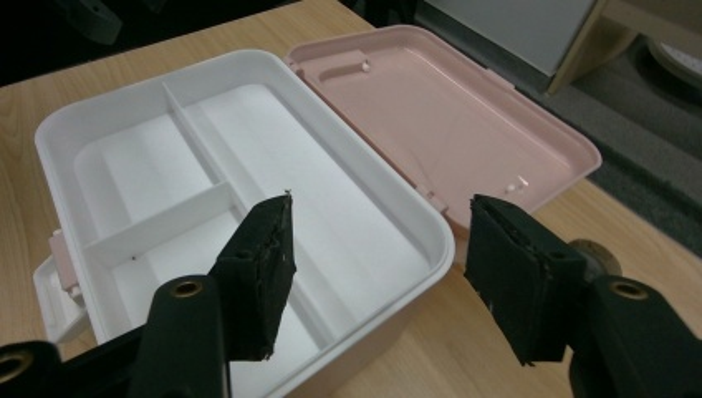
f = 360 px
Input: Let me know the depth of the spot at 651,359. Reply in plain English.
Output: It's about 4.9cm away.
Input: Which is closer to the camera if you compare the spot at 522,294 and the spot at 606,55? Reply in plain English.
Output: The nearer one is the spot at 522,294.
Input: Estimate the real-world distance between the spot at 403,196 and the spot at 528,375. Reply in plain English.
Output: Just about 17.5cm.
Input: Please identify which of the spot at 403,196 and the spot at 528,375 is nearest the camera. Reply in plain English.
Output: The spot at 403,196, by the look of it.
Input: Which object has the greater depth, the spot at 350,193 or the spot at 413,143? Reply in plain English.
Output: The spot at 413,143 is further.
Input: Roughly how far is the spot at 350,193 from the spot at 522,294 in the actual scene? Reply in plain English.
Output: Approximately 15.5cm.
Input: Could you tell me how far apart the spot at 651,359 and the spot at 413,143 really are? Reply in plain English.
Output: roughly 23.8cm
